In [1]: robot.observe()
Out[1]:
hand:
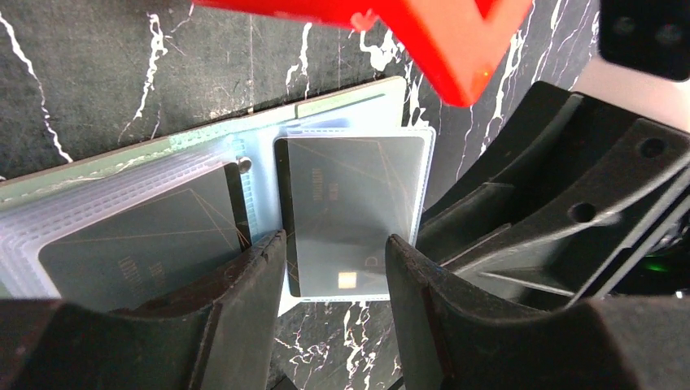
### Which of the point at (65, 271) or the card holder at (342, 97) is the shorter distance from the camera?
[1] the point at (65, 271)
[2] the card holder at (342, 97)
1

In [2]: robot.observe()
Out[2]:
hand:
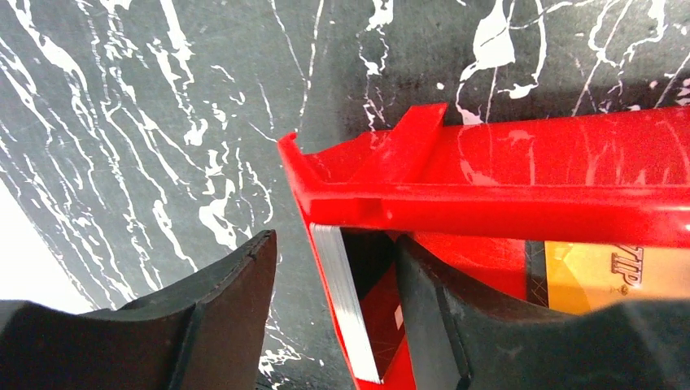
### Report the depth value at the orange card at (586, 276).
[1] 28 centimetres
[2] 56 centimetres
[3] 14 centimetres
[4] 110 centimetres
3

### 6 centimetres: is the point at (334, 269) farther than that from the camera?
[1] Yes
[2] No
1

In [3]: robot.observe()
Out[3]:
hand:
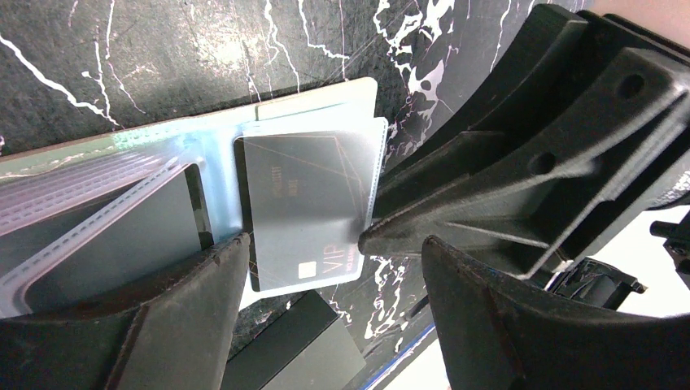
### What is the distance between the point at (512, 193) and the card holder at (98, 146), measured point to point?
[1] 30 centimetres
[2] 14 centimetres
2

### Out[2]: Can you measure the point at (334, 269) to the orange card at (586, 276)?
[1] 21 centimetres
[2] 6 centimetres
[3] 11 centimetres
3

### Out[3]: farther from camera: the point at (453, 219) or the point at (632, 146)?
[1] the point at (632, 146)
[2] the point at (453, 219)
2

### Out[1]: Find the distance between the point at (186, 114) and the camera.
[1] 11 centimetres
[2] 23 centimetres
1

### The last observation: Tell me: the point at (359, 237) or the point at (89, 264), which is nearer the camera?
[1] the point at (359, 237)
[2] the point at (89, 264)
2

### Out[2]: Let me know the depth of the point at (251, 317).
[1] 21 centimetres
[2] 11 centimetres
2

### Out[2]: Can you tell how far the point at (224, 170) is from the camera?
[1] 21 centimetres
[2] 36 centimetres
1

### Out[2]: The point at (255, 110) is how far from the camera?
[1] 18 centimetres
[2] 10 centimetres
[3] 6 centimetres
1

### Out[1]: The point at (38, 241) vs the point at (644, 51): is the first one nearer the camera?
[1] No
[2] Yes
2

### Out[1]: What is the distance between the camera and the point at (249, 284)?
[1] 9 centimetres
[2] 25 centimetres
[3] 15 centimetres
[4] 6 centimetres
1

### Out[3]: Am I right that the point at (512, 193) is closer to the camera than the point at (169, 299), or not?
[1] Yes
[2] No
2

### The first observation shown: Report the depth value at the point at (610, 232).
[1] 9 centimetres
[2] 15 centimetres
2

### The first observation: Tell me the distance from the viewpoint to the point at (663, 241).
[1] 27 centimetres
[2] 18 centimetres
2

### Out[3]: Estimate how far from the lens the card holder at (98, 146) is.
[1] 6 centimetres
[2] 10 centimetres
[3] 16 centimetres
2

